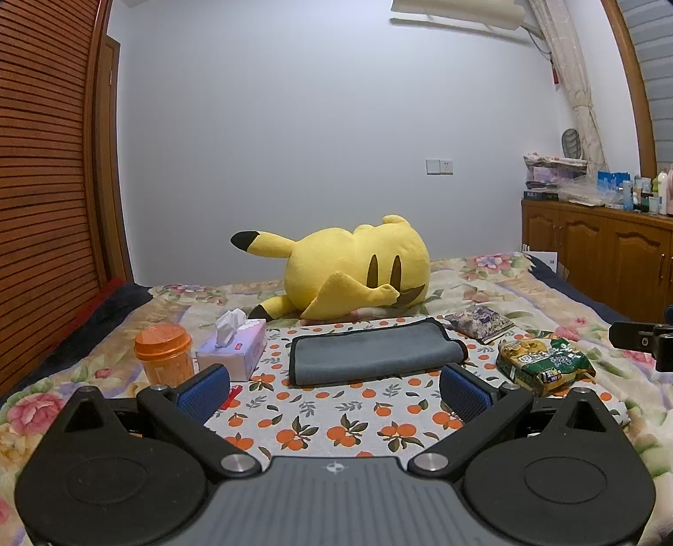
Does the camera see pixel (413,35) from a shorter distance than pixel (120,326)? No
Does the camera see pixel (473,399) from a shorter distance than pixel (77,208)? Yes
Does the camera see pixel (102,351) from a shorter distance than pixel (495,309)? Yes
